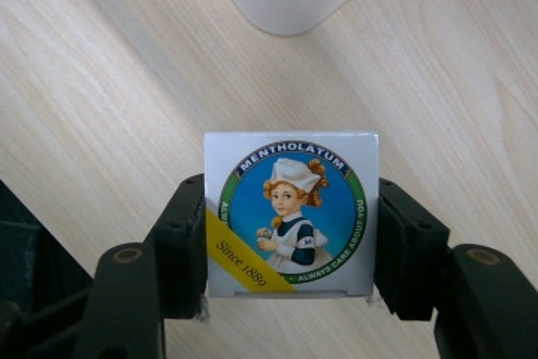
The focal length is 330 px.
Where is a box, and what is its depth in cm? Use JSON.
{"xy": [292, 180], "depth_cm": 8.4}
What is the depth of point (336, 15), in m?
0.181
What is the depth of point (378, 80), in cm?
18.6
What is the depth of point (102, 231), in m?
0.191
